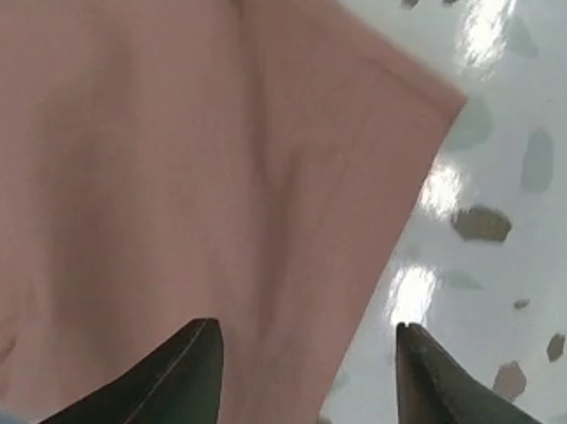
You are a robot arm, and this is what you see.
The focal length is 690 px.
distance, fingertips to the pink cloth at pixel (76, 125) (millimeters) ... 112
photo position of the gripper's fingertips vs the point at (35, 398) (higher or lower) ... higher
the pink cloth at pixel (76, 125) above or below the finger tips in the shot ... above
